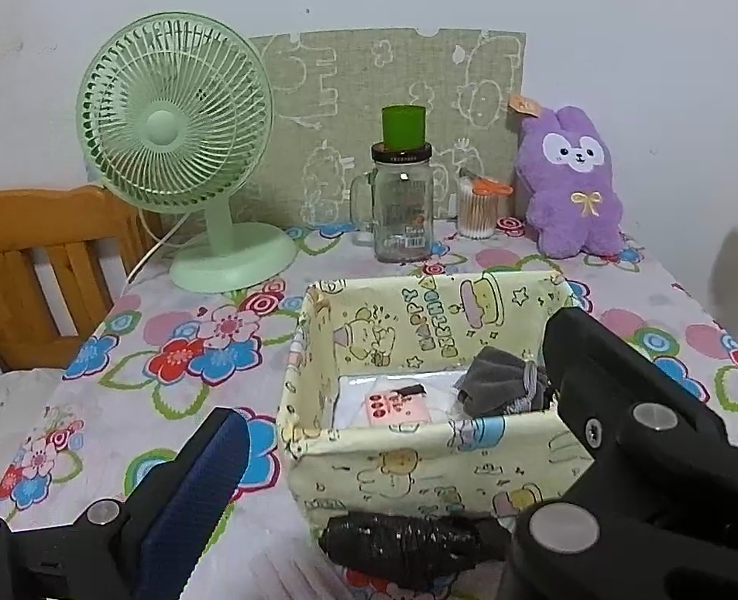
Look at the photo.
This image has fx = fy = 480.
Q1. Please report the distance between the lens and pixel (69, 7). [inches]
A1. 20.3 in

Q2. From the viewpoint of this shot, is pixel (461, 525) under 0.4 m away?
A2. yes

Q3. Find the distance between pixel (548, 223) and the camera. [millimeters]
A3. 569 mm

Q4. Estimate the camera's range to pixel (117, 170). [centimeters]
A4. 43.8 cm

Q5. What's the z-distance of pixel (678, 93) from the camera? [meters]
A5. 0.591 m

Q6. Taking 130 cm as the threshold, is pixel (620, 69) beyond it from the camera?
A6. no

